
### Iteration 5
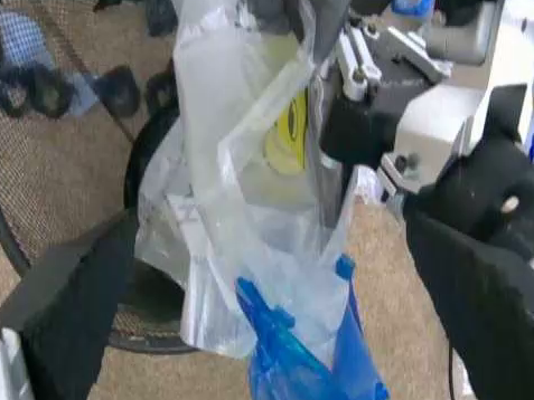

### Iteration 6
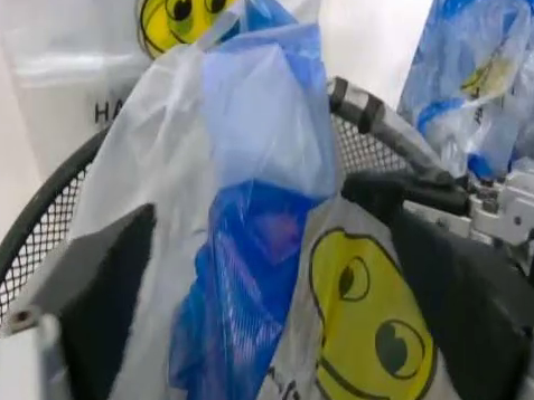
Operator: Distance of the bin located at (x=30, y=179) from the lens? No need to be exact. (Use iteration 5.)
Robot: roughly 42 centimeters
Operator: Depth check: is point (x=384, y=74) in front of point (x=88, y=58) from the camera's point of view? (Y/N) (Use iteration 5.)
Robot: Y
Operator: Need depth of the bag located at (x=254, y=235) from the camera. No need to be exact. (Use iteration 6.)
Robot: roughly 13 centimeters
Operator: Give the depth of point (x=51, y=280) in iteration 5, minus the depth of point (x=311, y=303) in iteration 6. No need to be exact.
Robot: -10 centimeters
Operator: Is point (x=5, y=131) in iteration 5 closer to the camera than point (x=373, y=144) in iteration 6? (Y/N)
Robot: N
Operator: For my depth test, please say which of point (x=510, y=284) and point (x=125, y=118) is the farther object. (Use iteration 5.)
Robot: point (x=125, y=118)
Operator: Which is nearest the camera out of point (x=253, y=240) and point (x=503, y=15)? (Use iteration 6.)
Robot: point (x=253, y=240)
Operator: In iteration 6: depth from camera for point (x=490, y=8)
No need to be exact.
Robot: roughly 80 centimeters
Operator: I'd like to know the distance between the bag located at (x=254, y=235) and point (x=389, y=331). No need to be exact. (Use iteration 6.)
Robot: roughly 8 centimeters
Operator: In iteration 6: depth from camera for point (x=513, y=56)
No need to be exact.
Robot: roughly 79 centimeters
